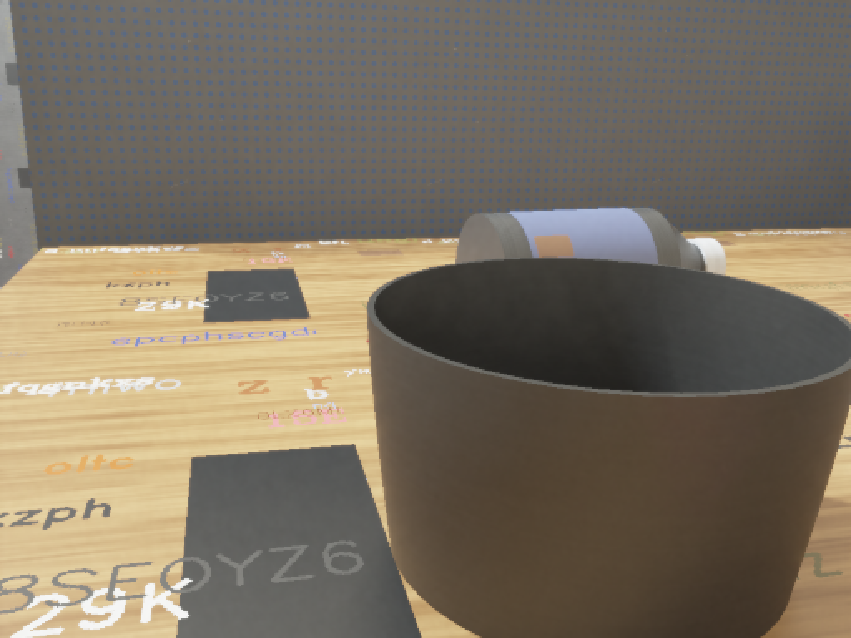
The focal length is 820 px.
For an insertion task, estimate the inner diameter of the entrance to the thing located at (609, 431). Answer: 130 mm
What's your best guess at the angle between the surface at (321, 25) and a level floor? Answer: 90 deg
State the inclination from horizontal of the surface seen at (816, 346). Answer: 86 deg
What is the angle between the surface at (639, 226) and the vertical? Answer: 56 deg
